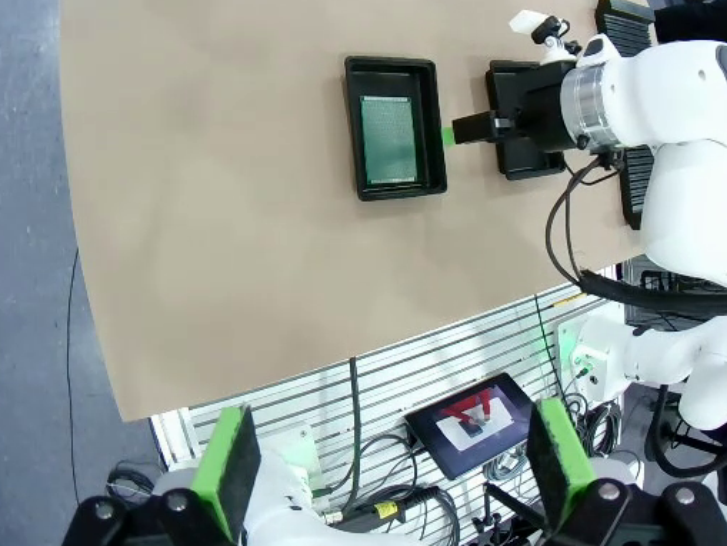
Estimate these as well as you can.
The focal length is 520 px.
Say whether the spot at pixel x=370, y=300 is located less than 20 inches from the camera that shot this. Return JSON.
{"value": false}
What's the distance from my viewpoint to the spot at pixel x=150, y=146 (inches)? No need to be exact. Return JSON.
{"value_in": 21}
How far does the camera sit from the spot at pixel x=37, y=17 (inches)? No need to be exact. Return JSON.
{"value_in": 45}
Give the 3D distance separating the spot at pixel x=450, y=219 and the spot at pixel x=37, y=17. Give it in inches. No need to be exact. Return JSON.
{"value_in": 52}
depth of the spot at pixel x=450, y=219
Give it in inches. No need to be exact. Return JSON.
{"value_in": 31}
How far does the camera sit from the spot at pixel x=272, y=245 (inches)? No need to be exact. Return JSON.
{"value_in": 25}
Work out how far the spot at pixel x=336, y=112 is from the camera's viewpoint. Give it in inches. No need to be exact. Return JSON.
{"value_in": 26}
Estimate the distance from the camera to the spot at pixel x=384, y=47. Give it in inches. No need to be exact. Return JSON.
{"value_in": 28}
